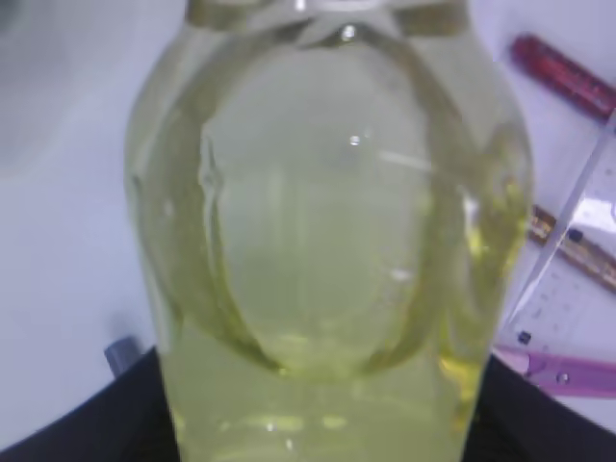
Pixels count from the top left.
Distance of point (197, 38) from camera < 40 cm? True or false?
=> true
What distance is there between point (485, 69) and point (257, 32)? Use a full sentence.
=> Measured point to point, point (485, 69) and point (257, 32) are 0.10 m apart.
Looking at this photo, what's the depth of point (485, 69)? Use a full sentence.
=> Point (485, 69) appears at a camera distance of 0.21 m.
